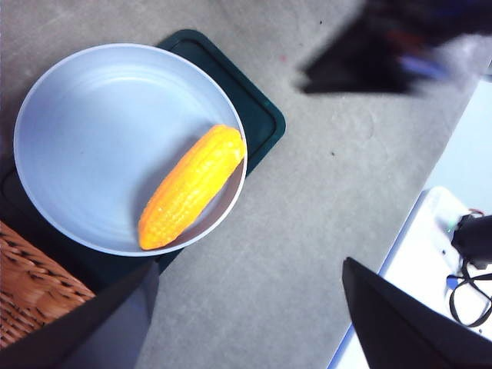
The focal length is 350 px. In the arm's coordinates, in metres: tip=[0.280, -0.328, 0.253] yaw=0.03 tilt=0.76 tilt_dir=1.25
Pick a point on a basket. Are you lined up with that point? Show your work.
Basket: at (38, 291)
Spot straight below the gripper: (179, 295)
Gap right in the picture ≈ -0.106 m
Gap up in the picture ≈ 0.001 m
Picture right, in the arm's axes = (cos(yaw), sin(yaw)) = (cos(0.03), sin(0.03)) = (1.000, 0.030)
Picture up, in the arm's axes = (-sin(yaw), cos(yaw)) = (-0.030, 1.000)
Move = gap right × picture right + gap up × picture up = -0.106 × (1.000, 0.030) + 0.001 × (-0.030, 1.000) = (-0.106, -0.002) m
Target = tip + move = (0.280, -0.328) + (-0.106, -0.002) = (0.174, -0.330) m
Distance to move = √((-0.106)² + (-0.002)²) = 0.106 m
Lined up (within 0.02 m)? 0.106 ≥ 0.02, so no
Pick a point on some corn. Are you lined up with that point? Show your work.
Corn: at (198, 176)
Spot straight below the gripper: (179, 295)
Gap right in the picture ≈ 0.004 m
Gap up in the picture ≈ 0.096 m
Picture right, in the arm's axes = (cos(yaw), sin(yaw)) = (cos(0.03), sin(0.03)) = (1.000, 0.030)
Picture up, in the arm's axes = (-sin(yaw), cos(yaw)) = (-0.030, 1.000)
Move = gap right × picture right + gap up × picture up = 0.004 × (1.000, 0.030) + 0.096 × (-0.030, 1.000) = (0.001, 0.096) m
Target = tip + move = (0.280, -0.328) + (0.001, 0.096) = (0.281, -0.232) m
Distance to move = √(0.001² + 0.096²) = 0.096 m
Lined up (within 0.02 m)? 0.096 ≥ 0.02, so no
